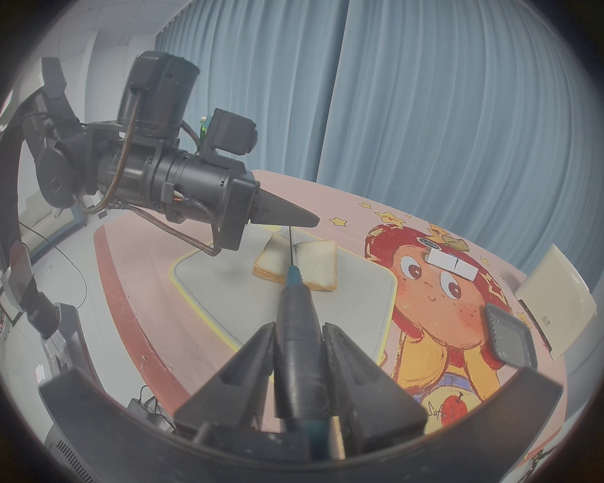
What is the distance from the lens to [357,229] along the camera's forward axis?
32.0 centimetres

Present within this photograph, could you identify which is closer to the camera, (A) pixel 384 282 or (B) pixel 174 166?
(B) pixel 174 166

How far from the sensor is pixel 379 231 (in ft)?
1.077

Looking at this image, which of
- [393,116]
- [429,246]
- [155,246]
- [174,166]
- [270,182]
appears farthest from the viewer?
[393,116]

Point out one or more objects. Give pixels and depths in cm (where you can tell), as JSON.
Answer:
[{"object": "grey board", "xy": [227, 295], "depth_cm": 16.3}, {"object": "knife", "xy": [295, 295]}, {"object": "bread", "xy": [314, 265], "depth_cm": 18.2}]

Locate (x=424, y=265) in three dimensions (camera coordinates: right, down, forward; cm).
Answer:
(22.1, 4.3, 25.1)

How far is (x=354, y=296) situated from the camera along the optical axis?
18.2 cm

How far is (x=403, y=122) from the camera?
0.651 metres

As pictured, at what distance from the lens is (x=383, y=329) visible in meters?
0.150

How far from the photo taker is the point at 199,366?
102 mm

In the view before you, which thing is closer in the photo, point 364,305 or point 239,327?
point 239,327

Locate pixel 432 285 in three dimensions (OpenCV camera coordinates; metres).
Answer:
(0.206, 0.069, 0.212)

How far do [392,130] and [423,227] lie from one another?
0.682 m

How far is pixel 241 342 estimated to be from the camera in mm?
126

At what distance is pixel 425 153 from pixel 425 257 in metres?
0.767

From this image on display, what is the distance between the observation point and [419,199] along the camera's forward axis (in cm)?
79.9

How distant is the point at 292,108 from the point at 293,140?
216 millimetres

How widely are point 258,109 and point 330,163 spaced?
0.716 m
